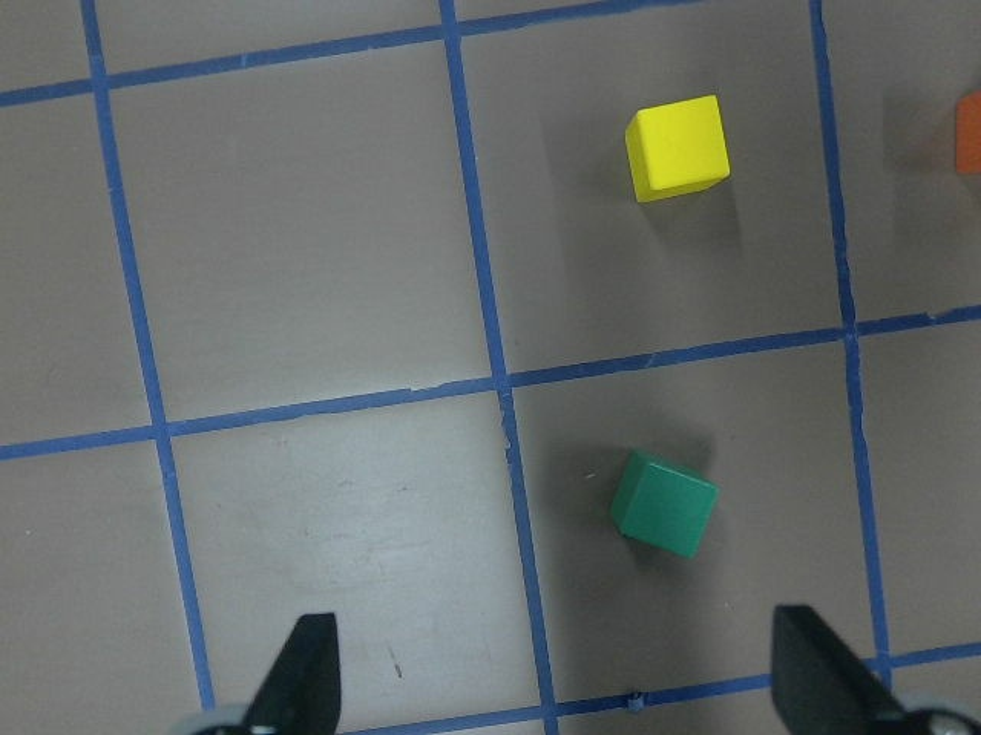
(1) What width must the gripper clear to close on the yellow cube at 676,141? Report lengths in m.
Solution: 0.060 m
(2) Checking: how far is the yellow cube at 676,141 from my camera right now? Report lengths in m.
Solution: 0.432 m
